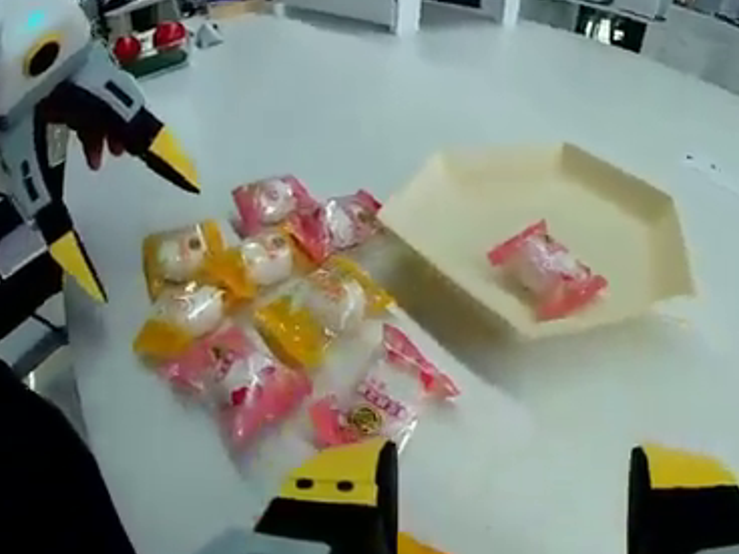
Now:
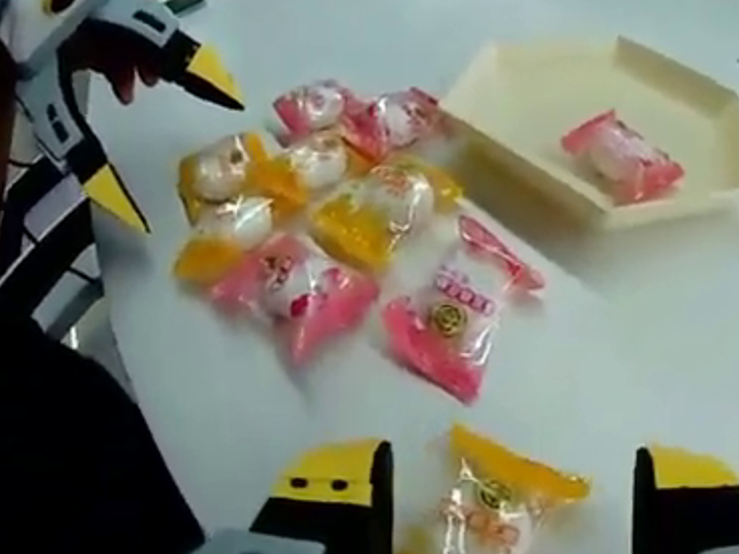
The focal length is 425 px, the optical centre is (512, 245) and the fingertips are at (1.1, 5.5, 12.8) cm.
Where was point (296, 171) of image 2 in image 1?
[245, 267]
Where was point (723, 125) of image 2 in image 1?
[656, 232]
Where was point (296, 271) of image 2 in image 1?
[237, 365]
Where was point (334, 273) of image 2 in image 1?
[270, 371]
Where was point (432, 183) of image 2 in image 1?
[365, 291]
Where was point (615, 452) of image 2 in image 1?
[506, 549]
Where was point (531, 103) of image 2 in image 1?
[469, 211]
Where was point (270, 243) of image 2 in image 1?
[219, 332]
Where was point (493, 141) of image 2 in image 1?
[420, 256]
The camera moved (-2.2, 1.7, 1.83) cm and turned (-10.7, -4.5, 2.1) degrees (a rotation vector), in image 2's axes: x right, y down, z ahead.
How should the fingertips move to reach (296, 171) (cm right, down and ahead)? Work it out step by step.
Same point in image 1: (245, 267)
Lens distortion: too large to triangulate
Depth by eye: about 19.6 cm
Right of the camera: about -11.2 cm
Down from the camera: about -3.8 cm
From the fingertips = (right, down, depth) - fingertips = (-11.2, -3.8, 19.6) - (1.1, 5.5, 12.8) = (-12.3, -9.3, 6.8) cm
Between the fingers? no
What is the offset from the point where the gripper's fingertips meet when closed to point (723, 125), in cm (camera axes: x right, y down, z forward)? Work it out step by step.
Same point in image 1: (656, 232)
Lens distortion: too large to triangulate
Depth by eye: about 27.3 cm
Right of the camera: about 15.4 cm
Down from the camera: about -8.7 cm
From the fingertips = (right, down, depth) - fingertips = (15.4, -8.7, 27.3) - (1.1, 5.5, 12.8) = (14.3, -14.2, 14.5) cm
Between the fingers? no
